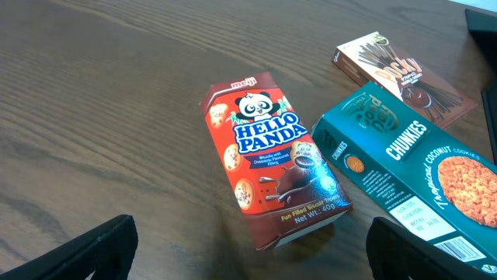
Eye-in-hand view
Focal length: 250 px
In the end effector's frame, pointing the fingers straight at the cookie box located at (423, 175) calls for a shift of 132 mm right and 35 mm down.
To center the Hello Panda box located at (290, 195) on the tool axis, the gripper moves 28 mm right and 37 mm down.
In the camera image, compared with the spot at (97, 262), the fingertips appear higher.
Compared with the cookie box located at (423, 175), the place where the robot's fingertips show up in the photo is lower.
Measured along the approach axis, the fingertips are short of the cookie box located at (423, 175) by 88 mm.
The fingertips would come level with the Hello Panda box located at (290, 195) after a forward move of 67 mm.
